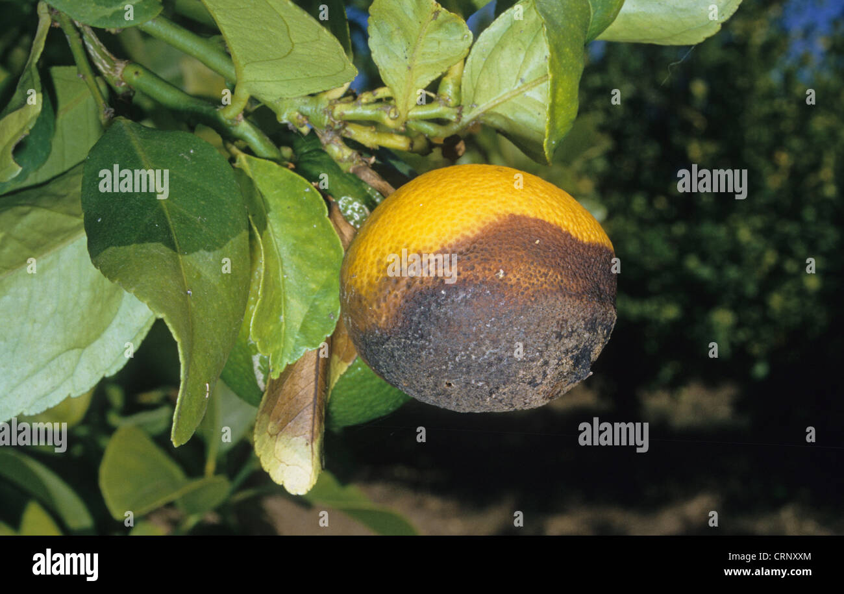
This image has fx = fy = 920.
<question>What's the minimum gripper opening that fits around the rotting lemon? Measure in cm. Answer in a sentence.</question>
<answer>The physical width of the rotting lemon comes out to 6.2cm.</answer>
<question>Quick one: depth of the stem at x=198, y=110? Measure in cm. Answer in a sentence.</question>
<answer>Measured from the camera, the stem at x=198, y=110 is 25.7cm away.</answer>
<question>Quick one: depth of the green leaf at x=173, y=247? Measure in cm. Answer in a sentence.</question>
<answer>From the lens, the green leaf at x=173, y=247 is about 22.4cm away.</answer>
